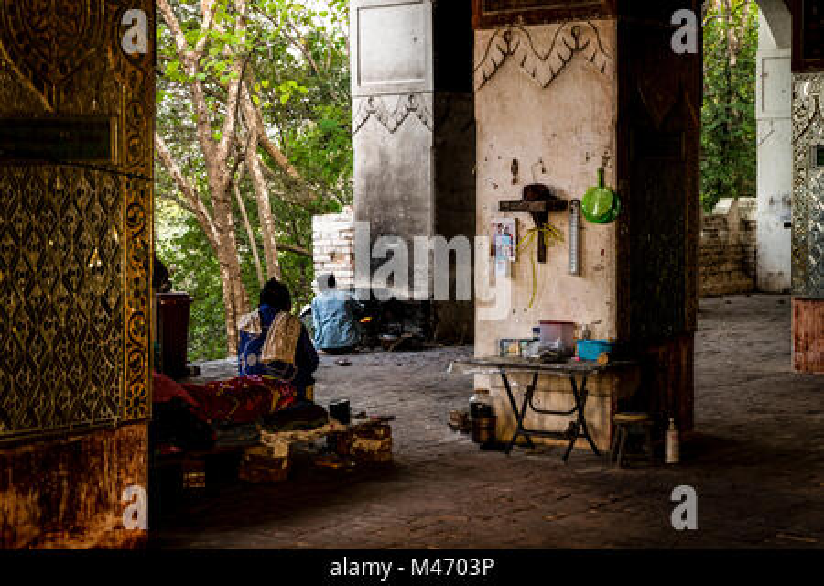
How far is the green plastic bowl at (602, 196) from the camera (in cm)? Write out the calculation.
Endpoints: (600, 168), (600, 224)
Actual size: about 40.5 cm
Apparent size = 224 - 168 = 56 px
Focal length: about 1180 px
Distance = focal length * actual size / apparent size = 1180 * 40.5 / 56 = 853.4 cm
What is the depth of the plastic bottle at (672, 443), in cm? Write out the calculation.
Endpoints: (673, 417), (672, 464)
Actual size: about 33.0 cm
Apparent size = sqrt((673 - 672)^2 + (464 - 417)^2) = 47 px
Distance = focal length * actual size / apparent size = 1180 * 33.0 / 47 = 828.5 cm
